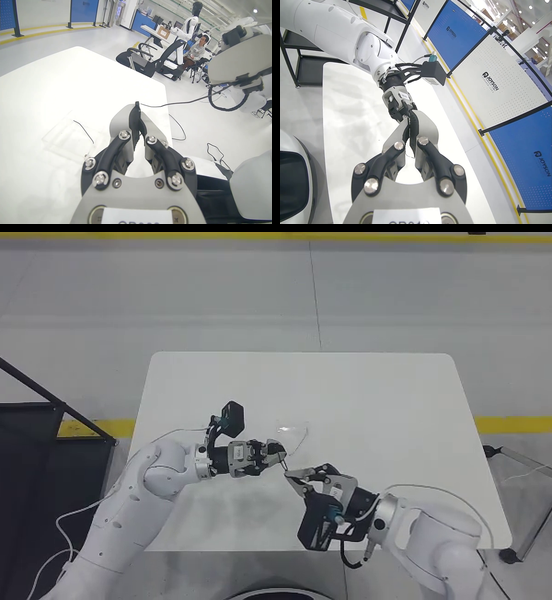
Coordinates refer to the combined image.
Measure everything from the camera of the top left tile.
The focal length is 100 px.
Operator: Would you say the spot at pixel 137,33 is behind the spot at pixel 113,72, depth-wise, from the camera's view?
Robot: yes
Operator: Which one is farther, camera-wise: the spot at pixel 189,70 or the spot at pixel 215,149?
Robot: The spot at pixel 189,70, it's more distant.
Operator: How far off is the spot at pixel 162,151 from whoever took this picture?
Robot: Estimated at 0.08 m.
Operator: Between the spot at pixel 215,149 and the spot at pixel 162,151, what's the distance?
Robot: I'd say 1.85 m.
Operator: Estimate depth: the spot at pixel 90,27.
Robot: The depth is 3.04 m.
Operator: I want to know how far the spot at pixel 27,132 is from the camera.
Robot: I'd say 0.21 m.
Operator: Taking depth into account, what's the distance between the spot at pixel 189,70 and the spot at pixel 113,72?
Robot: I get 4.05 m.
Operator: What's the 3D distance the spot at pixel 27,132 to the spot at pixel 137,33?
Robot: I get 6.30 m.
